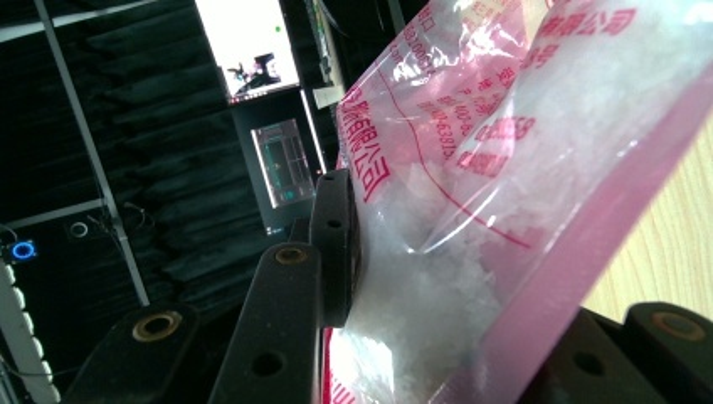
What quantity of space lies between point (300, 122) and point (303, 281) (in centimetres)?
181.2

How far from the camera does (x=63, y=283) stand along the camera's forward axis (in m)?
2.502

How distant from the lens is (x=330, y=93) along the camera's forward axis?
4.736ft

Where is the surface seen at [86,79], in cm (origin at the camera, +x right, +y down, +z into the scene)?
(-173.1, -78.5, 232.1)

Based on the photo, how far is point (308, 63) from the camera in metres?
1.798

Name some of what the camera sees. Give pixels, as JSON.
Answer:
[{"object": "bag", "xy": [505, 169]}]

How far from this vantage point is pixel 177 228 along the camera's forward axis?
2461 mm

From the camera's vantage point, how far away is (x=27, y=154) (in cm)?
236.4

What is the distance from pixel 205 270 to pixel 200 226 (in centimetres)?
30.8

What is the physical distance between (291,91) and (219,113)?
787mm

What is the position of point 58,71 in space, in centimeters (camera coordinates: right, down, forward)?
(-189.6, -83.0, 230.0)

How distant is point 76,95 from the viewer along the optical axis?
2.315 metres

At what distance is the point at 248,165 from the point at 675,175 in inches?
70.80

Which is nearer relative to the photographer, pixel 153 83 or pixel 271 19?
pixel 271 19

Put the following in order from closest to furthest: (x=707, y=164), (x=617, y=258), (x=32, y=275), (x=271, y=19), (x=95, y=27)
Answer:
(x=707, y=164) → (x=617, y=258) → (x=271, y=19) → (x=95, y=27) → (x=32, y=275)

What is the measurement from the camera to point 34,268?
2.477 m

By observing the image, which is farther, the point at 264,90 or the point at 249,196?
the point at 249,196

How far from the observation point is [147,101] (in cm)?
234.2
